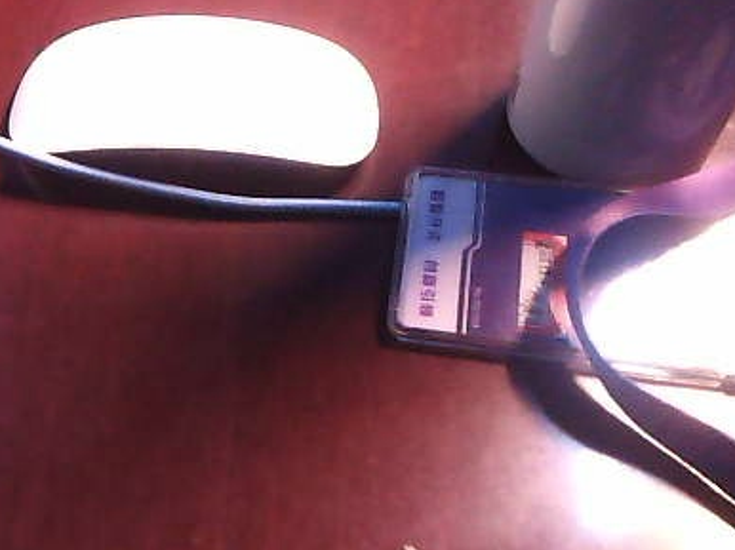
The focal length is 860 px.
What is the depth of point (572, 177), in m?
0.26
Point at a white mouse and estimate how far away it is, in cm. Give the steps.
Pixel: (158, 82)
Edges: (24, 79), (375, 96)
Size in pixels = sqrt((375 - 24)^2 + (96 - 79)^2) = 351 px
Physical size ≈ 11.1 cm
Distance from the camera = focal length * physical size / size in pixels = 860 * 11.1 / 351 = 27.2 cm
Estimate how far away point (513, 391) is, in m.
0.23
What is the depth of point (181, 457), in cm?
21.4
